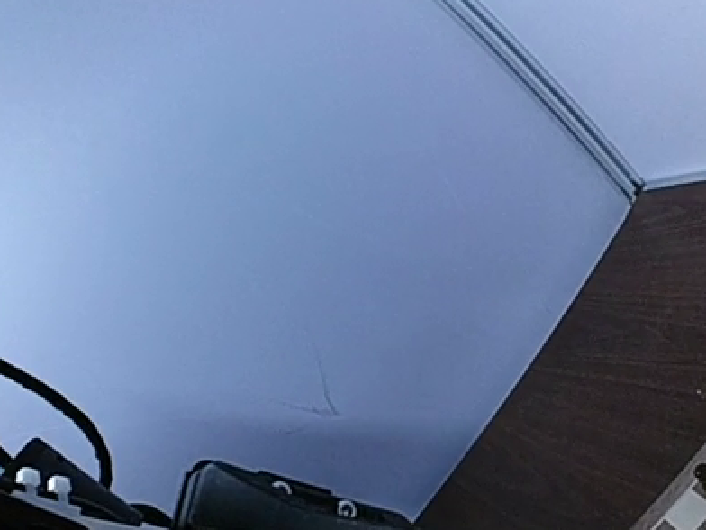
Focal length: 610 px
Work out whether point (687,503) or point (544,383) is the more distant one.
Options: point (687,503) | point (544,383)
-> point (544,383)
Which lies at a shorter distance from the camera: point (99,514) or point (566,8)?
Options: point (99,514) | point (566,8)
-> point (99,514)
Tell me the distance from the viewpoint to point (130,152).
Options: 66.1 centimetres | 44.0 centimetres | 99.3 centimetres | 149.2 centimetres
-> 66.1 centimetres
